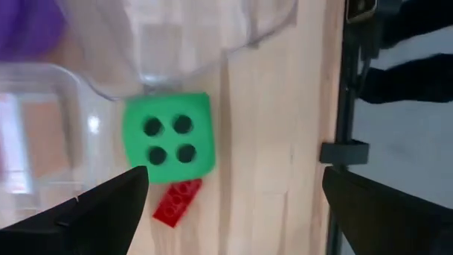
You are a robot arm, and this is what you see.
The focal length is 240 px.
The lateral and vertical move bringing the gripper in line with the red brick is 57 millimeters to the left and 111 millimeters down.
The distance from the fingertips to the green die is 113 millimeters.
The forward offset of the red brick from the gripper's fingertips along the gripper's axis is 141 millimeters.
